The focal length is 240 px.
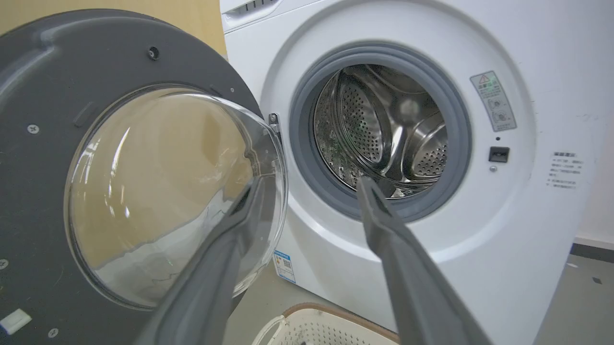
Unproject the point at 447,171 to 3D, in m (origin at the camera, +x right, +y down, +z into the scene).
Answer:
(0.224, 0.001, 0.370)

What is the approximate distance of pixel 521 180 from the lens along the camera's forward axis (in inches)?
12.30

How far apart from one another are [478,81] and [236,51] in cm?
46.5

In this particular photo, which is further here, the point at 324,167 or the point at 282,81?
the point at 324,167

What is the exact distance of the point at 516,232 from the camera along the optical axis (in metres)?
0.329

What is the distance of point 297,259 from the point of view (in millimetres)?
676

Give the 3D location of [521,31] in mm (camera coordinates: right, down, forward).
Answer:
(244, -159, 252)

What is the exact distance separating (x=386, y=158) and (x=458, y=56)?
0.537 meters

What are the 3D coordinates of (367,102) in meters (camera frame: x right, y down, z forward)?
(0.209, -0.234, 0.798)

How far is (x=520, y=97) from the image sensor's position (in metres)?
0.284

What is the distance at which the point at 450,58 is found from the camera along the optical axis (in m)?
0.314

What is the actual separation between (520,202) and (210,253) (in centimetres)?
40.7

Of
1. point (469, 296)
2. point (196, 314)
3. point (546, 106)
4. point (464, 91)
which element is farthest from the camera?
point (469, 296)

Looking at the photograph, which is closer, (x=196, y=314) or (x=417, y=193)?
(x=196, y=314)

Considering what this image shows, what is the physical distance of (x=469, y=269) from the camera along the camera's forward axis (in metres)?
0.390

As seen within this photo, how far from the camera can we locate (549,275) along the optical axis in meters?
0.323

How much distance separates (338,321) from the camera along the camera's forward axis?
496mm

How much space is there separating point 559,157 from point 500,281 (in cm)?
21.7

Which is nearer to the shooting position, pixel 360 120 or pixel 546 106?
pixel 546 106

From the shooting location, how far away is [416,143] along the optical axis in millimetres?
753

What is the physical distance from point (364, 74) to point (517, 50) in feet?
1.775

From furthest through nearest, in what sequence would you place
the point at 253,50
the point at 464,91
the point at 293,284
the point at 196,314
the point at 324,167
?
the point at 293,284 → the point at 324,167 → the point at 253,50 → the point at 464,91 → the point at 196,314

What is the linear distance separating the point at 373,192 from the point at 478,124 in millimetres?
318
